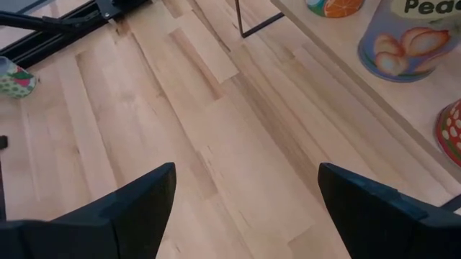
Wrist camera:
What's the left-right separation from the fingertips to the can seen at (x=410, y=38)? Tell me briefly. Close to 11.9 centimetres right.
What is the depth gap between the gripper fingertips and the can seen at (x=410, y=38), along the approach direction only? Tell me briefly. 8.3 centimetres.
